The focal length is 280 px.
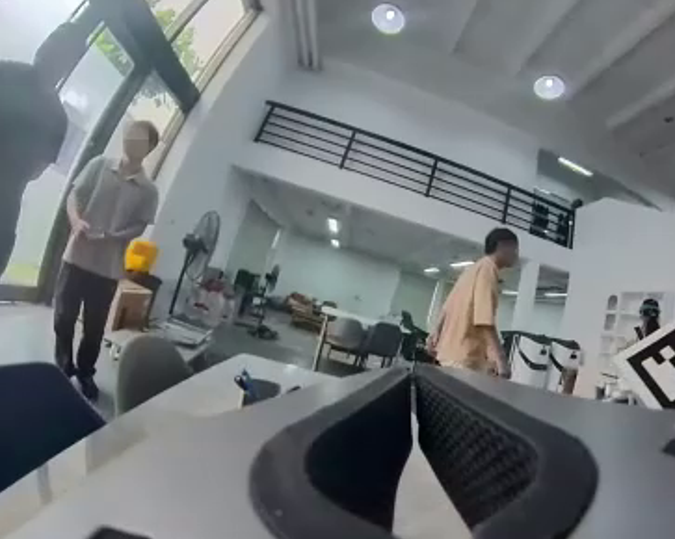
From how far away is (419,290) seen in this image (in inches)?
275.14

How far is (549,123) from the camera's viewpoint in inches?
159.80

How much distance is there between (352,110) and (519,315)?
450.6 cm

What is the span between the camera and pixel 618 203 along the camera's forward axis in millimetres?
2957

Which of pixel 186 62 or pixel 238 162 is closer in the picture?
pixel 186 62

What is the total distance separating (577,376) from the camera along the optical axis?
280.4 cm

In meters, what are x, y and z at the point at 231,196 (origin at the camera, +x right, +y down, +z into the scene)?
(-1.751, -1.143, 4.482)

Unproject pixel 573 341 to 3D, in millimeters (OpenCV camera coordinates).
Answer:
(3386, 1216, 3220)

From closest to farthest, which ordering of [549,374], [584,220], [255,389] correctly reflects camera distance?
[255,389], [549,374], [584,220]

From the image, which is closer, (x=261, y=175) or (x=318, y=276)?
(x=261, y=175)

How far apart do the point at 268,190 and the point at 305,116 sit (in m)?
1.680

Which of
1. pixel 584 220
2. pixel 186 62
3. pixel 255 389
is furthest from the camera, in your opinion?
pixel 584 220

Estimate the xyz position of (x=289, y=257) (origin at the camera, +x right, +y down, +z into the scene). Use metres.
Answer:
(-1.203, -0.287, 7.107)

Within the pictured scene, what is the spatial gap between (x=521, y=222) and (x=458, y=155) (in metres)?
1.664

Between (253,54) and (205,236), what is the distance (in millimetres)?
2650

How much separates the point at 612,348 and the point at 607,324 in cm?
38.3

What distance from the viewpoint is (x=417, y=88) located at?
4288 millimetres

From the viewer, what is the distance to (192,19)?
7.838ft

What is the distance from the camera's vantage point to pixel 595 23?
211.3 cm

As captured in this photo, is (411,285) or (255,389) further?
(411,285)

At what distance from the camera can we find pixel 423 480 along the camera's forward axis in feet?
1.703

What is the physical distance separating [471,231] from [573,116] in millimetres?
3897

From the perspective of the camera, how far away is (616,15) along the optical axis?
70.52 inches
